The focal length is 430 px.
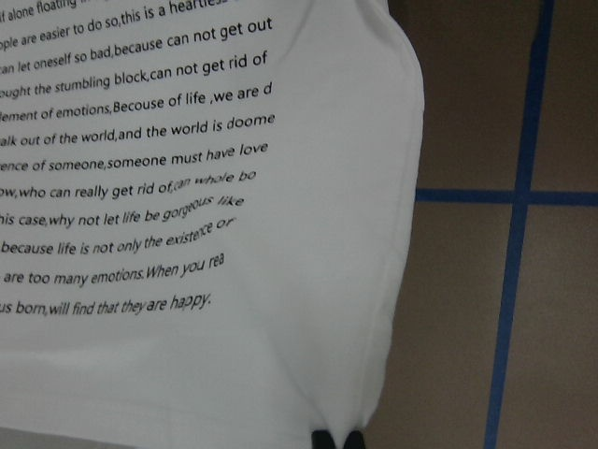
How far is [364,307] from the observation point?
19.7 centimetres

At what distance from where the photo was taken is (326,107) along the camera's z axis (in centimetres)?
23.9

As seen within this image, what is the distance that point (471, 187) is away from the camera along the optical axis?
31.5 centimetres

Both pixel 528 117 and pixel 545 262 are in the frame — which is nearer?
pixel 528 117

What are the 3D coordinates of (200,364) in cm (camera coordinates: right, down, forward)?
(-5.2, 7.3, 22.4)

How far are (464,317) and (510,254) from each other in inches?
2.57

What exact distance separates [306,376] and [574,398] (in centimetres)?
28.3

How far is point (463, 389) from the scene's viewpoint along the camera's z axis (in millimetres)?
381

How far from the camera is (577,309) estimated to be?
0.325 meters

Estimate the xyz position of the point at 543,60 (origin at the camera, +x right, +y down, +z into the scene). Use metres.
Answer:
(0.154, -0.103, 0.272)

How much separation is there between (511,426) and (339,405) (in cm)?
29.0

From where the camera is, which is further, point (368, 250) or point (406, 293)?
point (406, 293)

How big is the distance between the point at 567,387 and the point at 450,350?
94 mm

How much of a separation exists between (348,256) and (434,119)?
0.497 feet

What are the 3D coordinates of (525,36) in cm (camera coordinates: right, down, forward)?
(14.2, -11.7, 27.1)

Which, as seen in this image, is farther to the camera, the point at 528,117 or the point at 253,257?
the point at 528,117

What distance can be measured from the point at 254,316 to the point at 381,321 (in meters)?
0.063

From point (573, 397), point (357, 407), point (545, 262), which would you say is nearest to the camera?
point (357, 407)

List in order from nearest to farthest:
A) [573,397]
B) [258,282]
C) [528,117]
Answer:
[258,282] < [528,117] < [573,397]

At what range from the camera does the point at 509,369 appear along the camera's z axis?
1.184ft

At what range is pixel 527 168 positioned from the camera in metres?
0.300

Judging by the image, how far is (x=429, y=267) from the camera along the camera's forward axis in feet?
1.142

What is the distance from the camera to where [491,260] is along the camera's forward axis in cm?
33.1
